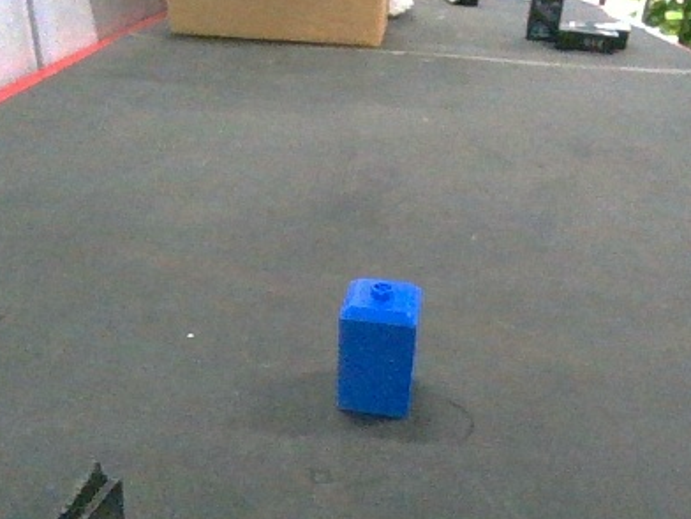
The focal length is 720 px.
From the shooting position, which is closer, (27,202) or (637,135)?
(27,202)

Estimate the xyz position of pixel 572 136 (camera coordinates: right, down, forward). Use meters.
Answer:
(0.318, -0.171, 1.010)

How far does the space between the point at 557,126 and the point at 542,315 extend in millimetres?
574

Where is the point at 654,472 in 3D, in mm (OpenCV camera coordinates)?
(178, 122, 397)

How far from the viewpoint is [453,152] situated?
0.921 m

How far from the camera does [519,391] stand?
46.2 cm

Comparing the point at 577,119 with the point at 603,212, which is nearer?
the point at 603,212

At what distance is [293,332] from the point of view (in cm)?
51.8

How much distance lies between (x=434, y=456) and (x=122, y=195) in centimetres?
48.5

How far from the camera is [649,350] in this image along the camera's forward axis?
514 millimetres

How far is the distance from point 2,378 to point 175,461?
0.147 meters

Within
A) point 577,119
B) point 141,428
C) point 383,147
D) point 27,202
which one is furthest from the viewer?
point 577,119

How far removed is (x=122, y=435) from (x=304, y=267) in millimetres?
245

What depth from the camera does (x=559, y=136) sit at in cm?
100.7

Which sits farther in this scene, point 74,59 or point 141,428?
point 74,59

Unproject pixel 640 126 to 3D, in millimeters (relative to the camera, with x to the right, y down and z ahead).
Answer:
(441, -198, 1071)

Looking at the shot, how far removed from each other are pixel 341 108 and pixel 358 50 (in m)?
0.459

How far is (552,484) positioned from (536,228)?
36.8cm

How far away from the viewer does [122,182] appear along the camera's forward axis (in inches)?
30.75

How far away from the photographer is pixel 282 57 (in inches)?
55.43

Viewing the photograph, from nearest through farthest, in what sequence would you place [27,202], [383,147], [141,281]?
[141,281] < [27,202] < [383,147]

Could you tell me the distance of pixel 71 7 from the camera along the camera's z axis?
1.373 meters

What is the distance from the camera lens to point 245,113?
1.046m
